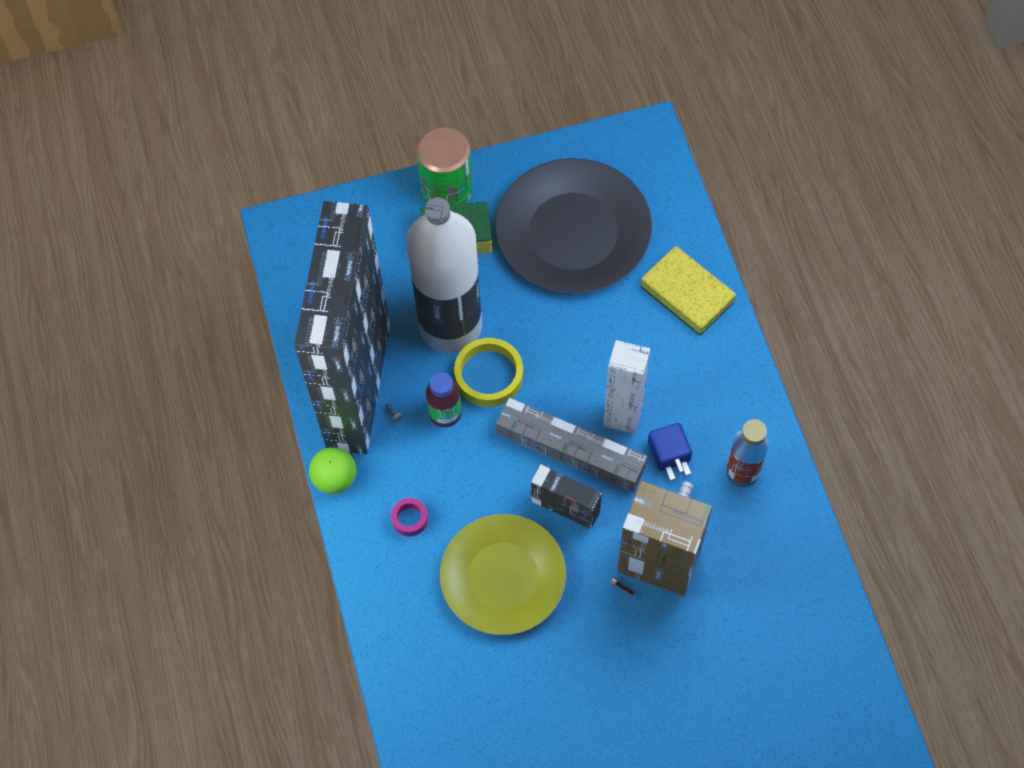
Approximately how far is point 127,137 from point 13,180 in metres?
0.235

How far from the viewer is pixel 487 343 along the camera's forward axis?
2246 mm

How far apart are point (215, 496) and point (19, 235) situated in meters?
0.683

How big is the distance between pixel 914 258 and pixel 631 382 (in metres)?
1.227

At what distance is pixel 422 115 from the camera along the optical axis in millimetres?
3264

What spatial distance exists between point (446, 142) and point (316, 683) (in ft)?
3.308

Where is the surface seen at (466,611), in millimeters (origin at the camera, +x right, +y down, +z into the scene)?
(-58, 290, 2098)

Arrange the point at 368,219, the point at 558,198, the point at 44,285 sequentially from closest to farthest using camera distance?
the point at 368,219 < the point at 558,198 < the point at 44,285

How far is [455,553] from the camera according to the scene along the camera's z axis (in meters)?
2.132

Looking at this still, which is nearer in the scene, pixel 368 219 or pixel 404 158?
pixel 368 219

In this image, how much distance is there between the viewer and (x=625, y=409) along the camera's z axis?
2.149 m

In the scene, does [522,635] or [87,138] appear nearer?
[522,635]

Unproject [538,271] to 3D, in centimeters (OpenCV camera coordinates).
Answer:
(3.7, -15.8, 230.5)

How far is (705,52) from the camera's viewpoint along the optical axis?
10.882ft

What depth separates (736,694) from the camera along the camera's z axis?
2060 mm

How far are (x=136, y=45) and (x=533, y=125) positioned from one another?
0.832m

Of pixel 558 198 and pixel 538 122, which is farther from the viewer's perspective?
pixel 538 122

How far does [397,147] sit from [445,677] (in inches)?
56.49

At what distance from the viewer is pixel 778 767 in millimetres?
2021

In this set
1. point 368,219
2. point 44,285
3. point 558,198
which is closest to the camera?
point 368,219

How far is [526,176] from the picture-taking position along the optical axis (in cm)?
236.2

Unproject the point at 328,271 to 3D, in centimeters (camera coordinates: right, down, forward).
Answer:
(-21.9, -13.4, 196.0)

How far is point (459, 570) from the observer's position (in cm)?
212.5
